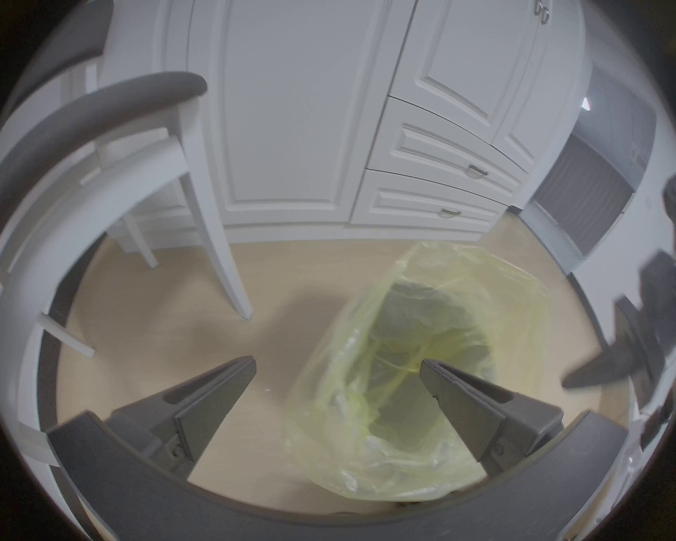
Prompt: From the camera's point of view, which is nearer: the spot at pixel [467, 378] or the spot at pixel [205, 259]?
Response: The spot at pixel [467, 378].

Prompt: is the spot at pixel [368, 223] further away than 46in from cam
Response: No.

Prompt: What's the camera's distance to the spot at pixel [182, 228]? I need it in inches.
Response: 16.7in.

Prompt: please estimate depth for the spot at pixel [286, 151]
I need it in inches.
Response: 13.9in.

Prompt: Please determine how far apart the spot at pixel [205, 259] and the spot at pixel [467, 378] are. I need it in inches.
Response: 24.5in.

